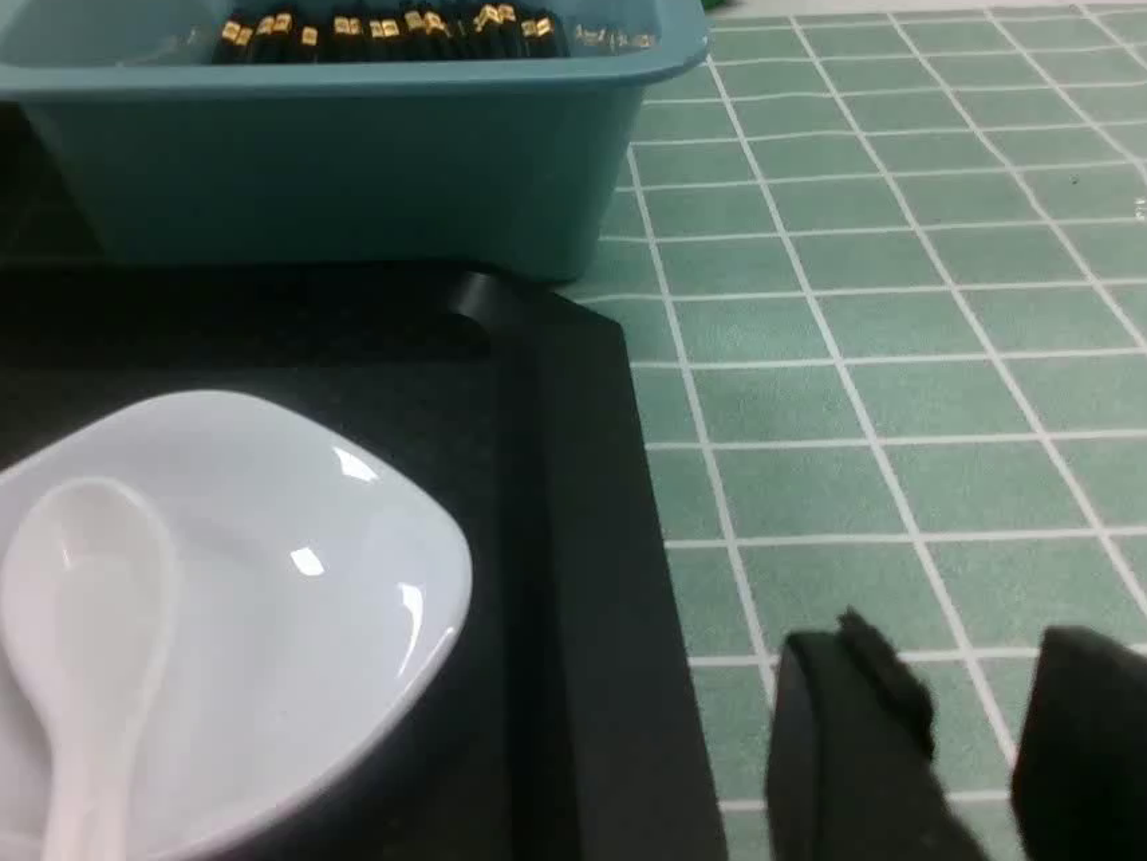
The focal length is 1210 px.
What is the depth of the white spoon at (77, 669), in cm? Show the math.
True size ≈ 3.3 cm
Edge pixels: (12, 669), (162, 669)
Size in the image = 162 - 12 = 150 px
Depth = focal length × true size / size in the image = 1210 × 3.3 / 150 = 26.6 cm
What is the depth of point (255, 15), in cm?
59.7
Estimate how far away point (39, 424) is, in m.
0.351
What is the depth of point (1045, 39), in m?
0.525
